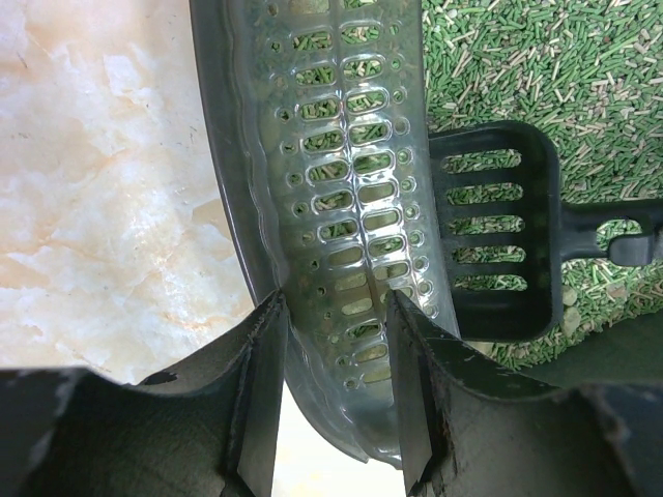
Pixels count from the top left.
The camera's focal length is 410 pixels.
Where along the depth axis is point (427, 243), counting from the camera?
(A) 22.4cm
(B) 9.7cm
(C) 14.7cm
C
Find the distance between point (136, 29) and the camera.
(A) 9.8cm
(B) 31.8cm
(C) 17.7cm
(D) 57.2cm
C
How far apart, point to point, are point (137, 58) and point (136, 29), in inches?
0.5in
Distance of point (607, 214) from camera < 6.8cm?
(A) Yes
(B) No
B
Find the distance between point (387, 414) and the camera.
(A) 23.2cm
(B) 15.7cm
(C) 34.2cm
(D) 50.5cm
B
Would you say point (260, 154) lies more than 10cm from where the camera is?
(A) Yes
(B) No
A
